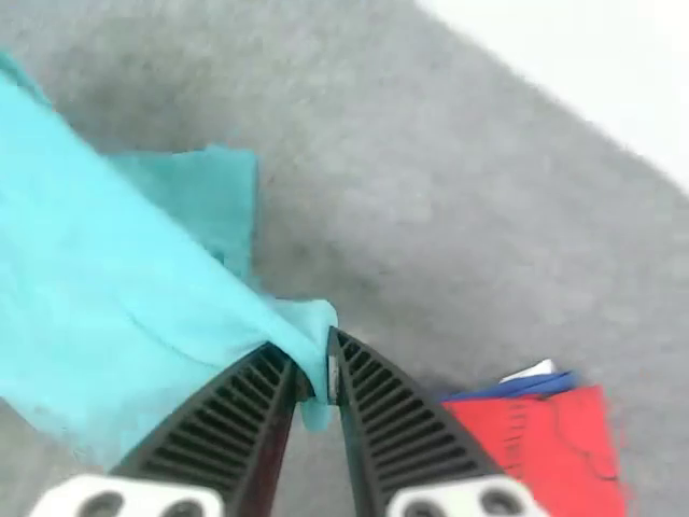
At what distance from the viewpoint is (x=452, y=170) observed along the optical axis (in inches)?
16.54

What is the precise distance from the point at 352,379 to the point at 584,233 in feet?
1.340

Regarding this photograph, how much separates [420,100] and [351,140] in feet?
0.260

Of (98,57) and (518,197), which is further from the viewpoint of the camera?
(518,197)

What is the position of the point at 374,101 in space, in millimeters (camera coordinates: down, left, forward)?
(-132, -16, 407)

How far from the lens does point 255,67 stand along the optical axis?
0.378 meters

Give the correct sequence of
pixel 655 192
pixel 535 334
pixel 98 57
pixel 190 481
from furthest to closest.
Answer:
pixel 655 192 → pixel 535 334 → pixel 98 57 → pixel 190 481

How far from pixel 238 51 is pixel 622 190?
383 mm

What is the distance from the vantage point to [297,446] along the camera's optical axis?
330 mm

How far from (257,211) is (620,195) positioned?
35.8 cm

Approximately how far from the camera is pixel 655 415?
436 millimetres

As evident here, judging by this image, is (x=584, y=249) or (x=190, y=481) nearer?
(x=190, y=481)

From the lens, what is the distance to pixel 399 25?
43.3 centimetres

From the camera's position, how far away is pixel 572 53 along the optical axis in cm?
44.0

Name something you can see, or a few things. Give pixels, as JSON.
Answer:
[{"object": "teal shirt", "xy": [120, 313]}]

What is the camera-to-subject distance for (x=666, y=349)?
45.9 centimetres

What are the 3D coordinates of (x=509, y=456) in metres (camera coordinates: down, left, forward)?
(0.137, -0.107, 0.338)

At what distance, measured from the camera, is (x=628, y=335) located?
0.446 m
